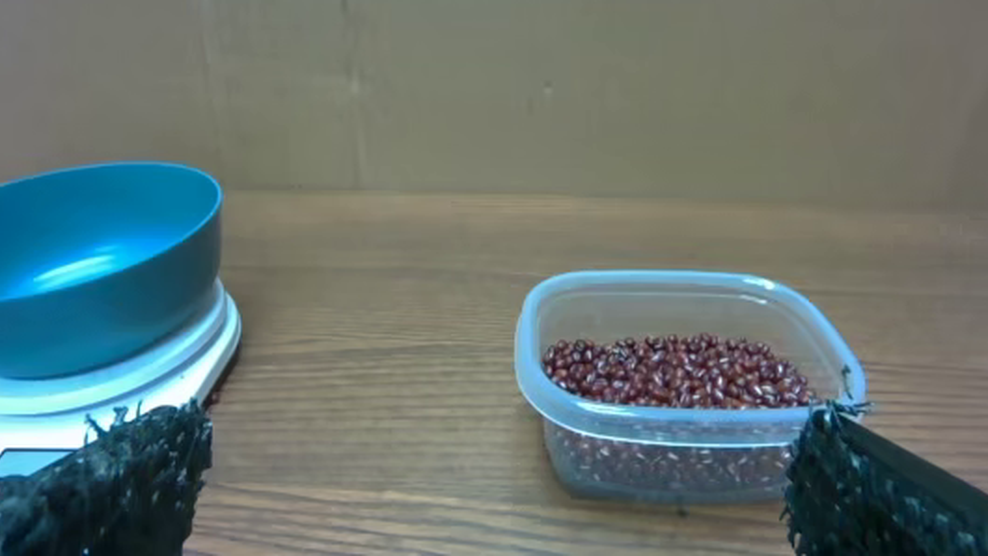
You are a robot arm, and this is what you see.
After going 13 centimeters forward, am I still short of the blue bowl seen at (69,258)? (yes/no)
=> Yes.
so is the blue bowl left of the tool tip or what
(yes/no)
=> Yes.
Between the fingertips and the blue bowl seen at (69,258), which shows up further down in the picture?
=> The fingertips.
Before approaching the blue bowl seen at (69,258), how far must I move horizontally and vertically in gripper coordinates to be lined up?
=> Left 29.5 centimeters and down 12.1 centimeters.
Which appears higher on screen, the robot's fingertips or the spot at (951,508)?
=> The robot's fingertips.
